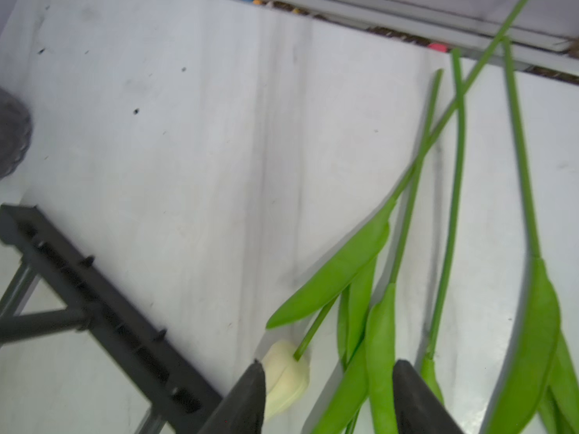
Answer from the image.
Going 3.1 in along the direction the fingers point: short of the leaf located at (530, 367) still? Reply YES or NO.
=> NO
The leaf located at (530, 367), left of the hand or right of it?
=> The answer is right.
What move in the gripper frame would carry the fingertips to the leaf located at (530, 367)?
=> Move the gripper 4.4 in right, 1.7 in down and 1.4 in forward.
